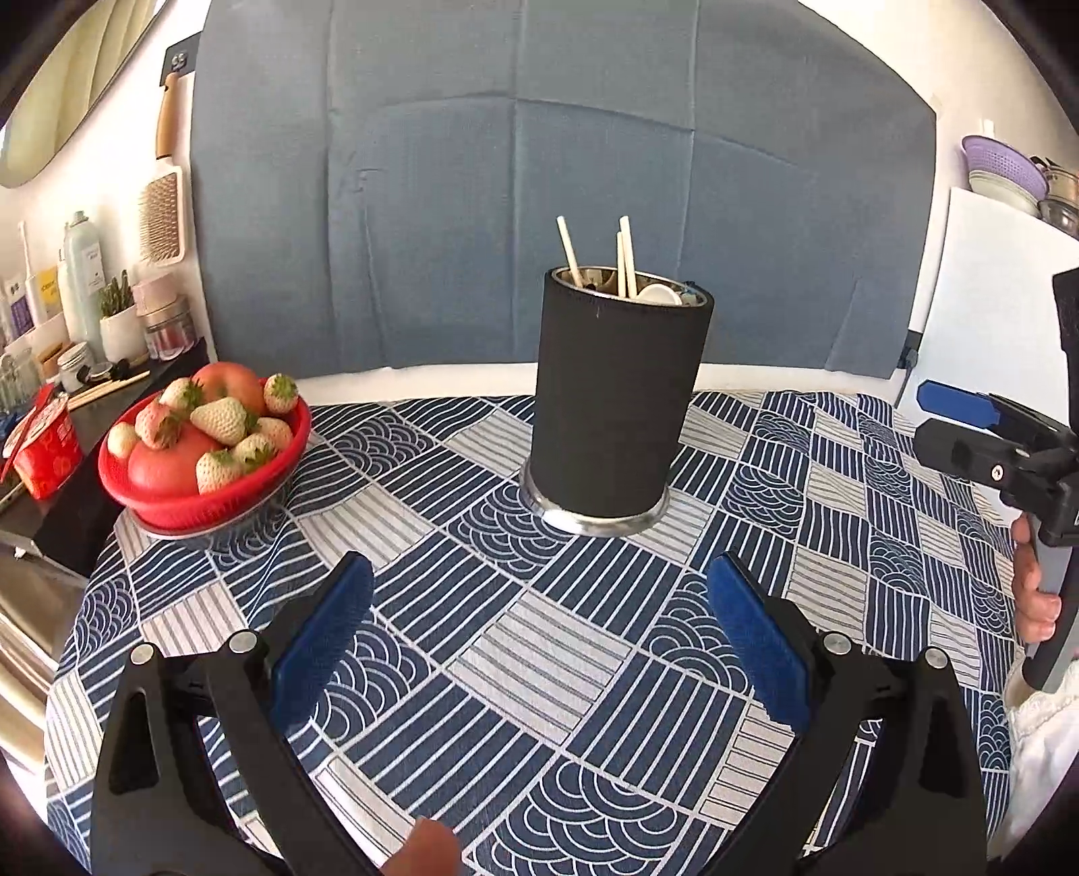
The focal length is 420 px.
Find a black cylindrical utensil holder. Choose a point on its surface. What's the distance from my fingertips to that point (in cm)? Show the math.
Where the fingertips would meet: at (537, 546), depth ≈ 13.1 cm
Black cylindrical utensil holder: at (616, 372), depth ≈ 22.0 cm
Ahead = object depth - fingertip depth = 22.0 - 13.1 = 8.9 cm
Right of the fingertips ≈ 4.2 cm
Down from the fingertips ≈ -7.1 cm
Distance = sqrt(ahead^2 + right^2 + down^2) = sqrt(8.9^2 + 4.2^2 + (-7.1)^2) = 12.1 cm
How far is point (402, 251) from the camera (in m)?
0.39
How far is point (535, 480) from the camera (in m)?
0.30
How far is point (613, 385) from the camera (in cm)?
22.5
